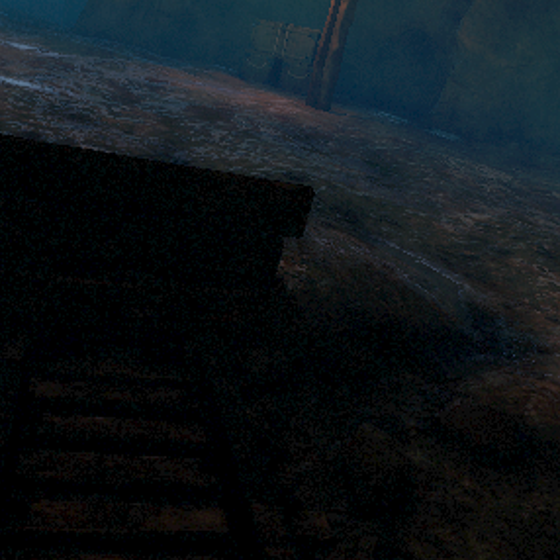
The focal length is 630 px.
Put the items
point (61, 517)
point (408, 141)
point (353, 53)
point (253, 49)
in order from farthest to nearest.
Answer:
point (353, 53), point (253, 49), point (408, 141), point (61, 517)

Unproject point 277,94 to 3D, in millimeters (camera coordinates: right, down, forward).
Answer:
(-85, -4301, 13933)

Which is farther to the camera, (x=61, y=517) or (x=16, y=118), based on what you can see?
(x=16, y=118)

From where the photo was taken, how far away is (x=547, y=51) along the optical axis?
50.5 ft

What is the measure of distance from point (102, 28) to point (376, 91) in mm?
9029

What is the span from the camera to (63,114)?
654cm

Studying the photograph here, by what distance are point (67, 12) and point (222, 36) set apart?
26.5 feet

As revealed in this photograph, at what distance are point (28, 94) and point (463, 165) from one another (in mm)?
6433

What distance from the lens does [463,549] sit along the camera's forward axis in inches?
80.2

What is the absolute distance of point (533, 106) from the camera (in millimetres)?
15947

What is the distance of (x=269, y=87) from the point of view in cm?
1617

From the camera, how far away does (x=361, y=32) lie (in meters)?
19.0

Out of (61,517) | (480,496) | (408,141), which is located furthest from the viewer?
(408,141)

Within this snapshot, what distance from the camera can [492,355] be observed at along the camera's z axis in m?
3.34

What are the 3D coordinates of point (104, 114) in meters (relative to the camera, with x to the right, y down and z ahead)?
(-2.11, -2.00, 7.13)

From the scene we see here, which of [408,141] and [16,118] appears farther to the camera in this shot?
[408,141]

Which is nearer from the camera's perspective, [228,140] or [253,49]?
[228,140]

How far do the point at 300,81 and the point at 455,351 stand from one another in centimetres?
1428

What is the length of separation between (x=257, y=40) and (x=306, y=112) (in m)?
5.62

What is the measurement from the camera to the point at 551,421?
2698mm

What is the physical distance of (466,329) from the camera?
3677 millimetres

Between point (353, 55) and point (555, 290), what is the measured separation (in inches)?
657

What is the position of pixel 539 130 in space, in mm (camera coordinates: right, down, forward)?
(6500, -3894, 16024)
